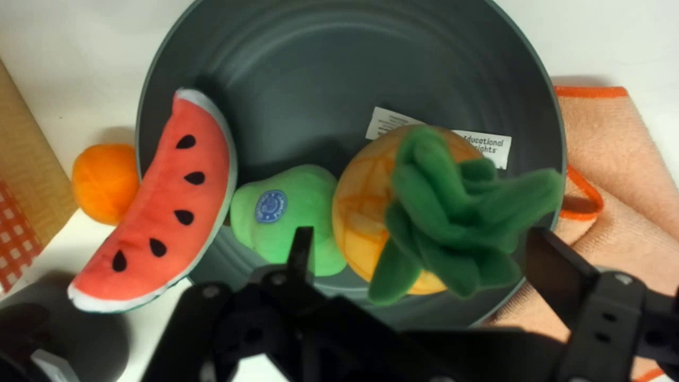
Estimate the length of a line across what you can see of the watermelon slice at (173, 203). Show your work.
Actual size ~ 12.3 cm
Edge pixels: (113, 312), (222, 115)
Size in pixels = sqrt((222 - 113)**2 + (312 - 115)**2) = 225 px
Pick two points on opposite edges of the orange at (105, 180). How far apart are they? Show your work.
Actual size ~ 5.2 cm
Edge pixels: (103, 144), (108, 224)
Size in pixels = sqrt((108 - 103)**2 + (224 - 144)**2) = 80 px
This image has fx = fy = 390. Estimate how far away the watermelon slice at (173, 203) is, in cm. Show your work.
Depth = focal length * actual size / size in pixels = 390 * 12.3 / 225 = 21.3 cm
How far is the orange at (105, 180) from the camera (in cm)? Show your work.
Depth = focal length * actual size / size in pixels = 390 * 5.2 / 80 = 25.4 cm
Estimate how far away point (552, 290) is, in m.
0.138
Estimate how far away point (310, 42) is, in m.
0.223
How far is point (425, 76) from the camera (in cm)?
22.1
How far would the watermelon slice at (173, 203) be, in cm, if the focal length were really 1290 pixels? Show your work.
Depth = focal length * actual size / size in pixels = 1290 * 12.3 / 225 = 70.5 cm
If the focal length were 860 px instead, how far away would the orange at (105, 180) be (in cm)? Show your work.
Depth = focal length * actual size / size in pixels = 860 * 5.2 / 80 = 55.9 cm
